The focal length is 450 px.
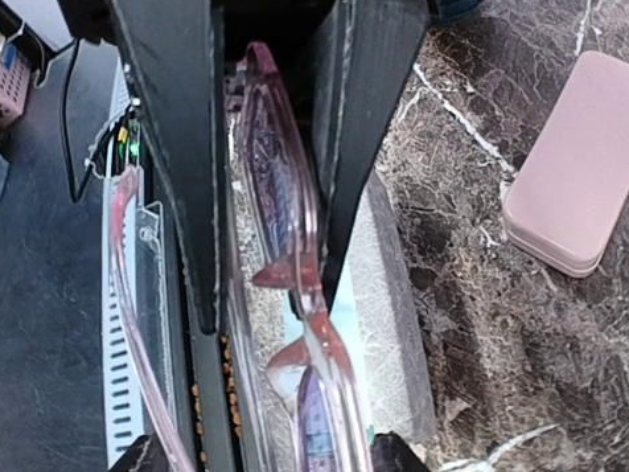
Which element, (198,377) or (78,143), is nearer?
(198,377)

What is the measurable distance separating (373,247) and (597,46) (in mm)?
286

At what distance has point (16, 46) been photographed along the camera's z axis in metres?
0.565

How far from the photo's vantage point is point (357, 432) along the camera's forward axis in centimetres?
7.5

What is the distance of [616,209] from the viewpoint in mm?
231

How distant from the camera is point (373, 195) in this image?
238mm

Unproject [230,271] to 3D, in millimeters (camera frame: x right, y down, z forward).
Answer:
(-18, 8, 95)

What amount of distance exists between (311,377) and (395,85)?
6.3 centimetres

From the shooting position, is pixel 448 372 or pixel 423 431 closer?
pixel 423 431

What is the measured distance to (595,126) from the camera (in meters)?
0.255

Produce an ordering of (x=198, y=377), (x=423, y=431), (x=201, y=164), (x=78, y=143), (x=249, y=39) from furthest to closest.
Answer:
(x=78, y=143)
(x=198, y=377)
(x=423, y=431)
(x=249, y=39)
(x=201, y=164)

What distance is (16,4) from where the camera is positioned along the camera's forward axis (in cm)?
52.3

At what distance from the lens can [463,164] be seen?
0.310 m

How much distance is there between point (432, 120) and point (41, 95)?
56.0 cm

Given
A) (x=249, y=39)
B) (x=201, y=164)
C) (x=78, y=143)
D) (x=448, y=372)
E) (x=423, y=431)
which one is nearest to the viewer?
(x=201, y=164)

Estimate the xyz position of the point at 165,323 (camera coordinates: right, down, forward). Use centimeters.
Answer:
(-11.3, 6.7, 32.9)

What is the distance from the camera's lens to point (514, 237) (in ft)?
0.865

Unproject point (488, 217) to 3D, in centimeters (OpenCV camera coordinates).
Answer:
(11.6, -1.2, 28.9)

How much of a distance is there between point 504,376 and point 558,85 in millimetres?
223

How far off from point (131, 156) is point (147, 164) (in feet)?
0.094

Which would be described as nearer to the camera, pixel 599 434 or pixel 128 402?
pixel 599 434

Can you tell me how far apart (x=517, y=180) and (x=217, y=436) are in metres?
0.256

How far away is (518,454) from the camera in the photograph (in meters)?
0.222
